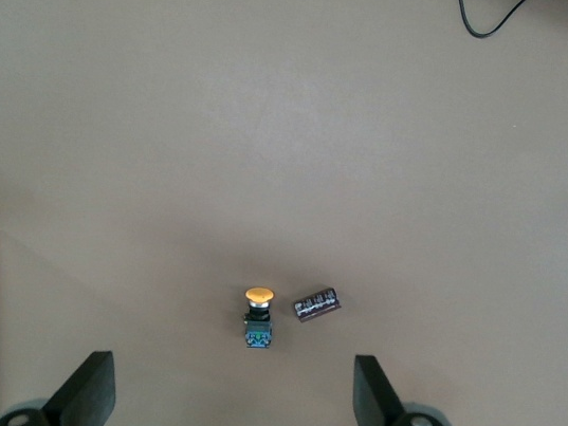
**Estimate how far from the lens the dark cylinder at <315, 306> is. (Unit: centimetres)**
57.6 centimetres

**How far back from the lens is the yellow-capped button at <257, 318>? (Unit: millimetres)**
577 millimetres

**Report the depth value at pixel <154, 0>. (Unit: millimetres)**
553 millimetres

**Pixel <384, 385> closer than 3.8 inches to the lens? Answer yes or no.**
no

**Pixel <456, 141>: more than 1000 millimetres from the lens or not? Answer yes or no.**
no

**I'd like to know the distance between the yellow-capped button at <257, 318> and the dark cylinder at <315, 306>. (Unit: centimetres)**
8.4 centimetres

